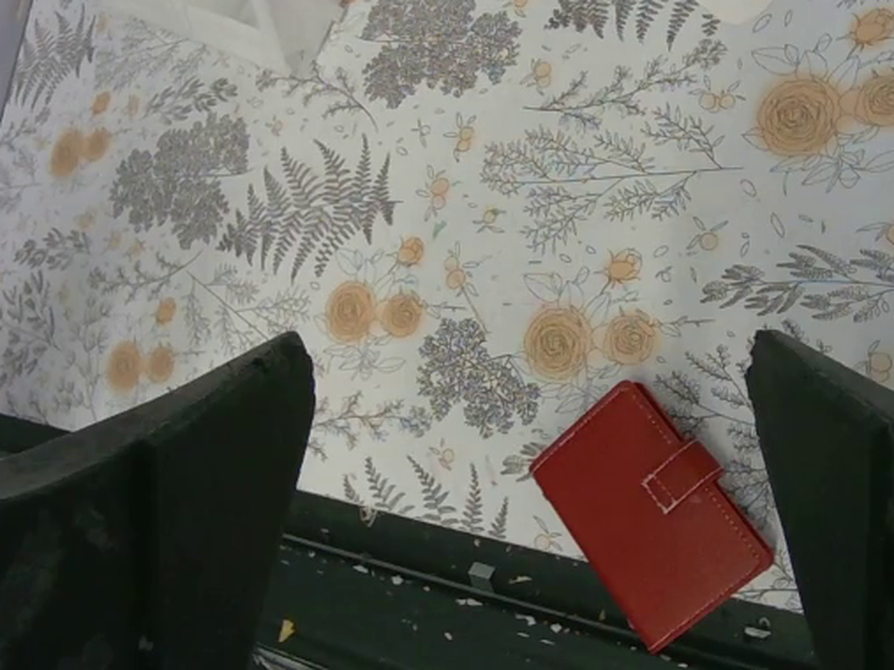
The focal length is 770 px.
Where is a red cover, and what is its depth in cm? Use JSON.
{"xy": [669, 542], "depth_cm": 34.7}
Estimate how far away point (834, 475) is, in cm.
10.8
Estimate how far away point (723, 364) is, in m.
0.375
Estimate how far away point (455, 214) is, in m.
0.463
